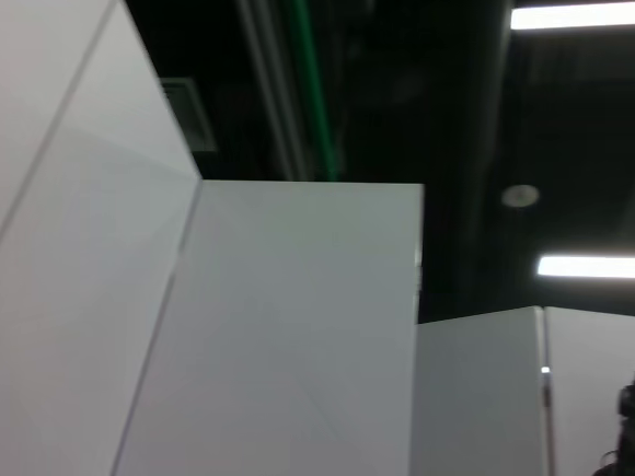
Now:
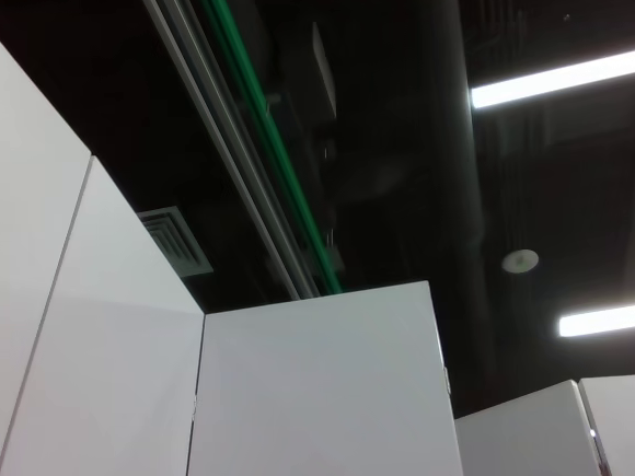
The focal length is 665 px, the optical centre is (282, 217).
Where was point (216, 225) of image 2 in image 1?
[228, 104]
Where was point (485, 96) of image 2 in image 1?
[526, 19]
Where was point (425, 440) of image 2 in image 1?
[385, 328]
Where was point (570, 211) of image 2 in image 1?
[582, 155]
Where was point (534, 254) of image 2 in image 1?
[535, 191]
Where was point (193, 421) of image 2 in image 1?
[171, 274]
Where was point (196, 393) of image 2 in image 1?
[179, 249]
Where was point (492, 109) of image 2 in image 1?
[531, 34]
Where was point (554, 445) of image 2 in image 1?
[507, 363]
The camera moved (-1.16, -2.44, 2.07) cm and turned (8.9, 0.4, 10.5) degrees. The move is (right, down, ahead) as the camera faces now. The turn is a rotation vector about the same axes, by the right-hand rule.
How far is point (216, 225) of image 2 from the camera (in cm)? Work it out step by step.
Same point in image 1: (228, 104)
Lens distortion: small
With the camera's turn undone = (228, 104) rotated by (-8.9, -0.4, -10.5) degrees = (214, 220)
Disparity in y = 220 - 225 = -5 px, too small to triangulate
Depth ≈ 297.1 cm
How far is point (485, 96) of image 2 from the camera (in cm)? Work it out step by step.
Same point in image 1: (526, 19)
Lens distortion: small
With the camera's turn undone = (526, 19) rotated by (-8.9, -0.4, -10.5) degrees = (482, 89)
Disparity in y = 89 - 96 = -7 px, too small to triangulate
Depth ≈ 283.7 cm
